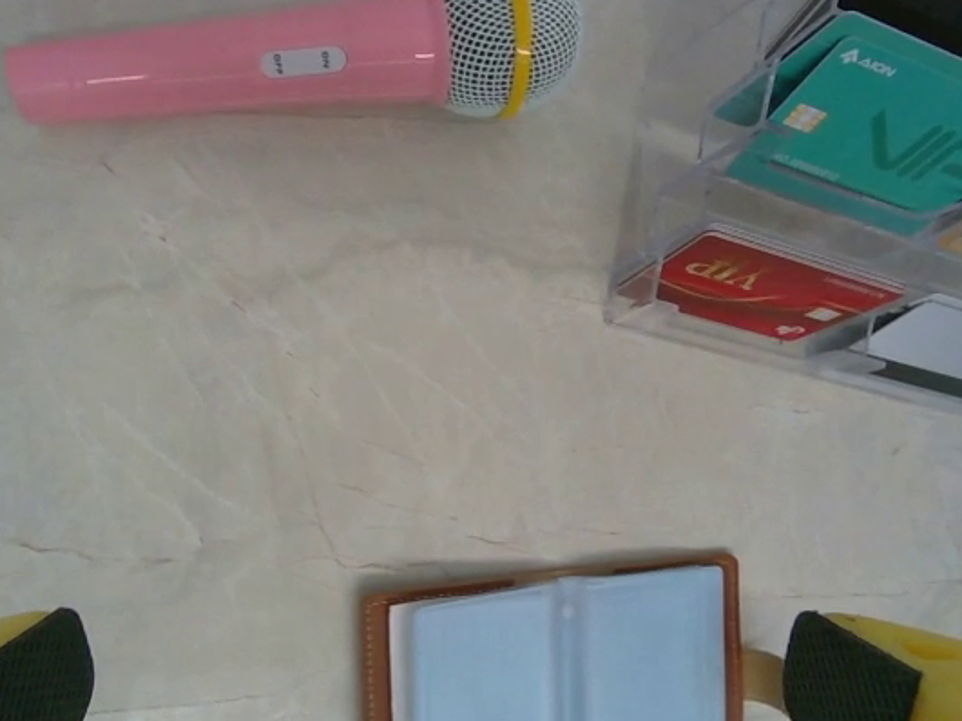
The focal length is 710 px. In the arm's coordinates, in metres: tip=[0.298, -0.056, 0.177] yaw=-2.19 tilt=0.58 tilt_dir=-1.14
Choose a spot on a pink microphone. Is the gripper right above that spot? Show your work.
Pink microphone: at (296, 64)
Going straight down, the gripper lands at: (291, 504)
Offset right in the image: about -0.003 m
Offset up in the image: about 0.138 m
Image right, in the arm's axes = (cos(yaw), sin(yaw)) = (cos(-2.19), sin(-2.19)) = (-0.580, -0.814)
Image up, in the arm's axes = (-sin(yaw), cos(yaw)) = (0.814, -0.580)
Move = offset right * image right + offset up * image up = -0.003 * (-0.580, -0.814) + 0.138 * (0.814, -0.580) = (0.114, -0.078) m
New position = tip + move = (0.298, -0.056) + (0.114, -0.078) = (0.412, -0.134) m
Distance to move = sqrt(0.114^2 + (-0.078)^2) = 0.138 m
Lined up (within 0.02 m)? 0.138 >= 0.02, so no
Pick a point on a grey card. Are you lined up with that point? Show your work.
Grey card: at (948, 343)
Going straight down, the gripper lands at: (291, 504)
Offset right in the image: about 0.251 m
Offset up in the image: about 0.056 m
Image right, in the arm's axes = (cos(yaw), sin(yaw)) = (cos(-2.19), sin(-2.19)) = (-0.580, -0.814)
Image up, in the arm's axes = (-sin(yaw), cos(yaw)) = (0.814, -0.580)
Move = offset right * image right + offset up * image up = 0.251 * (-0.580, -0.814) + 0.056 * (0.814, -0.580) = (-0.100, -0.237) m
New position = tip + move = (0.298, -0.056) + (-0.100, -0.237) = (0.198, -0.293) m
Distance to move = sqrt((-0.100)^2 + (-0.237)^2) = 0.257 m
Lined up (within 0.02 m)? 0.257 >= 0.02, so no
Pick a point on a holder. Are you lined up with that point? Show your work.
Holder: at (560, 689)
Going straight down, the gripper lands at: (291, 504)
Offset right in the image: about 0.097 m
Offset up in the image: about -0.072 m
Image right, in the arm's axes = (cos(yaw), sin(yaw)) = (cos(-2.19), sin(-2.19)) = (-0.580, -0.814)
Image up, in the arm's axes = (-sin(yaw), cos(yaw)) = (0.814, -0.580)
Move = offset right * image right + offset up * image up = 0.097 * (-0.580, -0.814) + (-0.072) * (0.814, -0.580) = (-0.115, -0.037) m
New position = tip + move = (0.298, -0.056) + (-0.115, -0.037) = (0.183, -0.093) m
Distance to move = sqrt((-0.115)^2 + (-0.037)^2) = 0.121 m
Lined up (within 0.02 m)? 0.121 >= 0.02, so no
